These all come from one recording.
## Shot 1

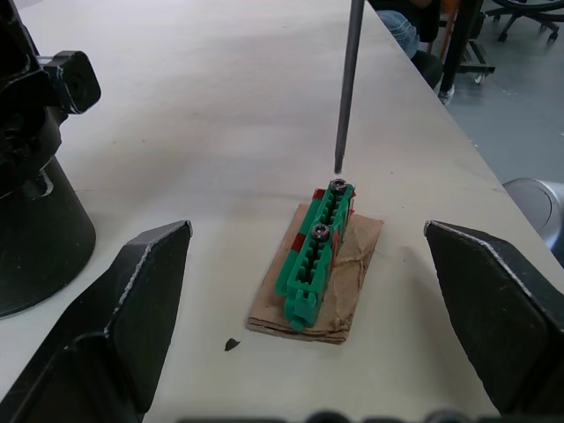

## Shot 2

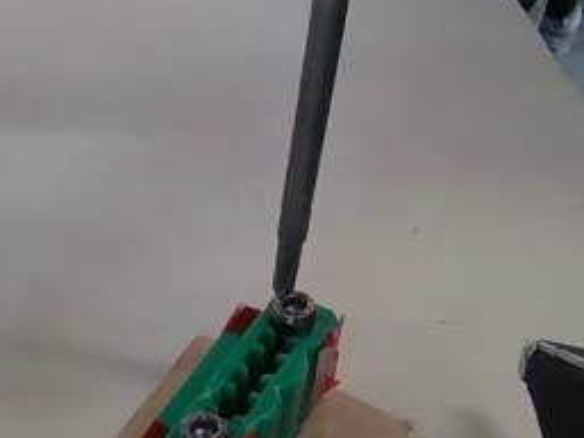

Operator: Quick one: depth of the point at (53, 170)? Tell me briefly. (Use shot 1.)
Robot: Roughly 95 millimetres from the viewpoint.
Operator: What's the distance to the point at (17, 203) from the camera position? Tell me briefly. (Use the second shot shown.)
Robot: Close to 136 millimetres.
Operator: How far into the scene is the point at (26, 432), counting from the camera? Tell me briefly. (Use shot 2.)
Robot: I'd estimate 101 millimetres.
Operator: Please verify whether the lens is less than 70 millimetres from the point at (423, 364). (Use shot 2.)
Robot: no
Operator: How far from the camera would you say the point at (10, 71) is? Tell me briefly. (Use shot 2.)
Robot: It's 168 millimetres away.
